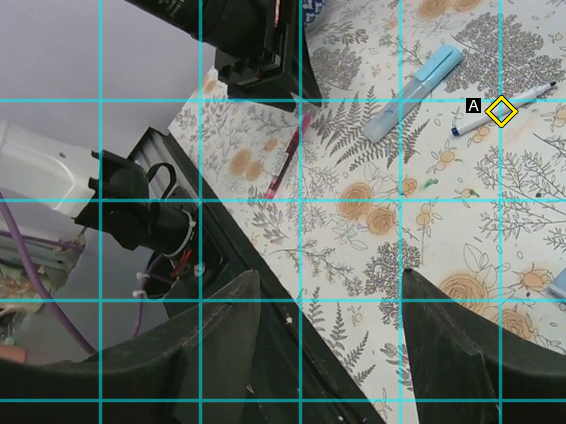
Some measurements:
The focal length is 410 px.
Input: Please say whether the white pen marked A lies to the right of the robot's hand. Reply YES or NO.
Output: YES
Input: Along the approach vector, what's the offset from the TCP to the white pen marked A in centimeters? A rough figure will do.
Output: 21
